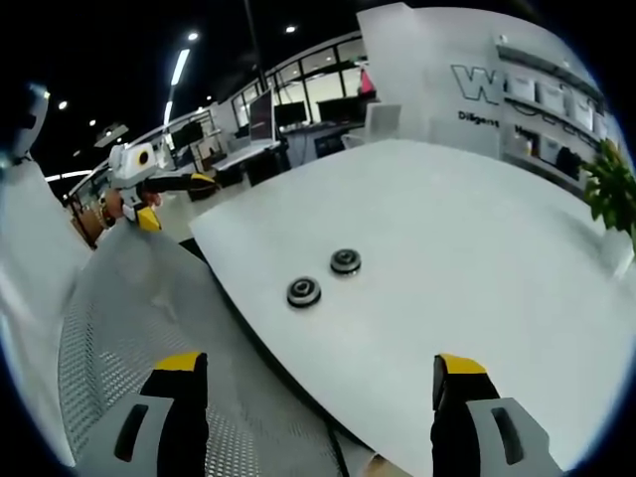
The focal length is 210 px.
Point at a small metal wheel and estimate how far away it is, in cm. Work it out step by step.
Pixel: (303, 290)
Opposite edges: (287, 292), (320, 292)
Span in pixels = 320 - 287 = 33 px
Real span ≈ 4.2 cm
Distance = focal length × real span / span in pixels = 210 × 4.2 / 33 = 26.7 cm
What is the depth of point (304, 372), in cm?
19.0
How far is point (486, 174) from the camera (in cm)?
53.0
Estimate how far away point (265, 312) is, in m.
0.260
